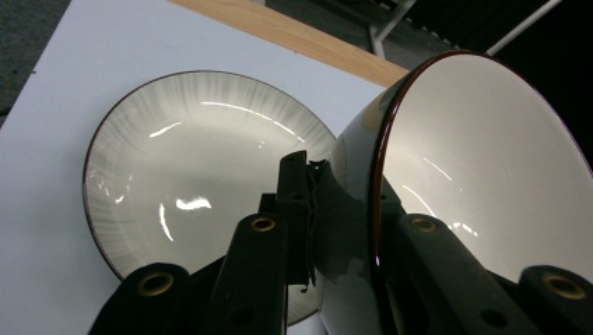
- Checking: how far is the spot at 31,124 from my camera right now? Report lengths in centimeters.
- 18 cm.
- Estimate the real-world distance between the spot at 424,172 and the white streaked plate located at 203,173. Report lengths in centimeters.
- 14 cm.
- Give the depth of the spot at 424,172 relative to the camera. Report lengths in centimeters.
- 18 cm.
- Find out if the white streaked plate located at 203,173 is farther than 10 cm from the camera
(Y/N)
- Y.
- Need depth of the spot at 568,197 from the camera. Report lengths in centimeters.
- 15 cm.
